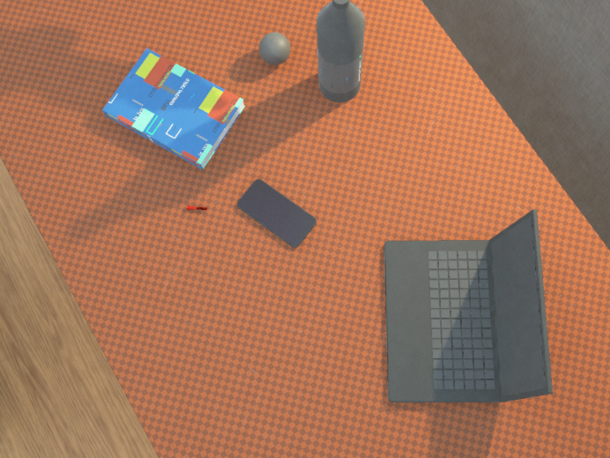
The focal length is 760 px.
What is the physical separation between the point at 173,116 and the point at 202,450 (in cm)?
65.9

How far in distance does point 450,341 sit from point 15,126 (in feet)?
3.248

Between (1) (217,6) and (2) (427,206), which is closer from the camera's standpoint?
(2) (427,206)

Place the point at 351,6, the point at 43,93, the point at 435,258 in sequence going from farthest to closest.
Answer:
the point at 43,93 → the point at 435,258 → the point at 351,6

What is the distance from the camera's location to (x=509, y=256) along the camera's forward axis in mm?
1374

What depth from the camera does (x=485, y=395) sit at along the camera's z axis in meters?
1.386

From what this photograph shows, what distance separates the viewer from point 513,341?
4.395 ft

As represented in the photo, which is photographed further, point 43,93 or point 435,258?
point 43,93

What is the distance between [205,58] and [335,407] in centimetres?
77.4

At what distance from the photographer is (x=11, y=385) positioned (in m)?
2.316

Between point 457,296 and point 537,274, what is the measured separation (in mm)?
208

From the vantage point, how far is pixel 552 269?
1462mm

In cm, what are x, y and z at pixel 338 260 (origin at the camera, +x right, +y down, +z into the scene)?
(6.5, 6.2, 148.3)

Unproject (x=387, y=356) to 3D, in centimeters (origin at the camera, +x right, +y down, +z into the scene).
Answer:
(15.4, 23.7, 141.5)

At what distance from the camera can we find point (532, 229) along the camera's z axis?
4.233ft

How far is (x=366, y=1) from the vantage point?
64.97 inches

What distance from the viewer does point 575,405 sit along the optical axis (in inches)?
54.58

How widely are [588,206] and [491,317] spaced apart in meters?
0.673

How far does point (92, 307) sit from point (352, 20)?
728mm

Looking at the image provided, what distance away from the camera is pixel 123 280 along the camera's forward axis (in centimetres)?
148.7

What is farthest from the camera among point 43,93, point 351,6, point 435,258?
point 43,93

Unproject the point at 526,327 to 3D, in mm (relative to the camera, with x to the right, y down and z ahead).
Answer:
(379, 169, 1291)

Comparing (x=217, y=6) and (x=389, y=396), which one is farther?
(x=217, y=6)
